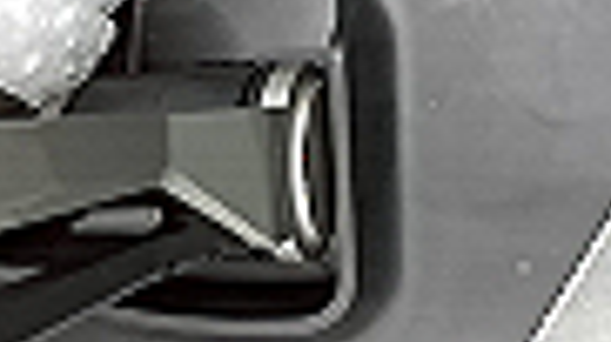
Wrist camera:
Operator: How far would I have to move to get from pixel 164,150 to pixel 70,77 in a straight line? (in cm) Digits only.
Robot: 10.1
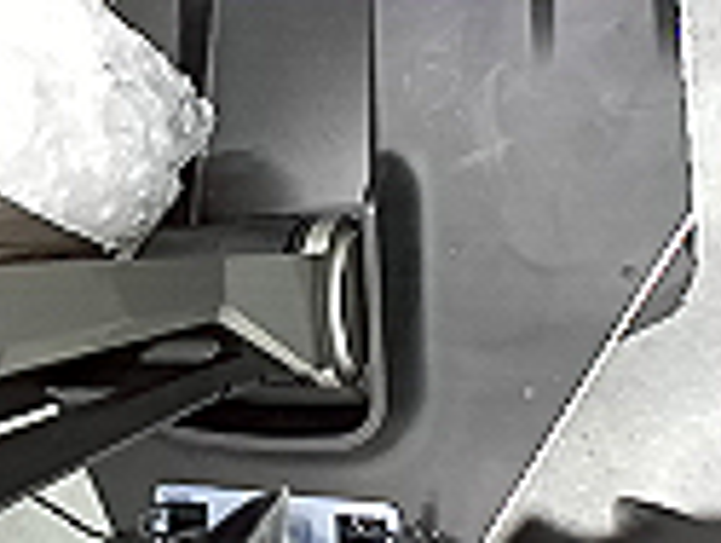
Operator: How far would I have to move to get from pixel 395,124 to pixel 435,413 in a straight line? (in cm) Digits only.
Robot: 21.9
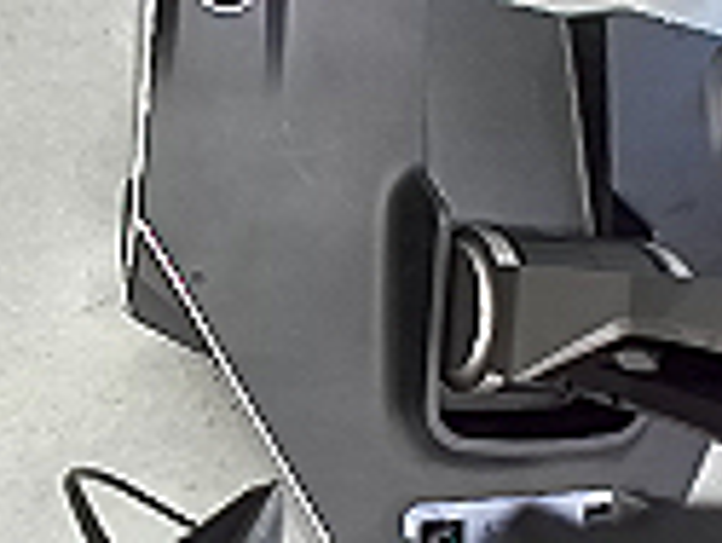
Operator: How far would I have to move to get from pixel 14,181 to pixel 540,470 in a straight line? (in cm) Digits only.
Robot: 67.2
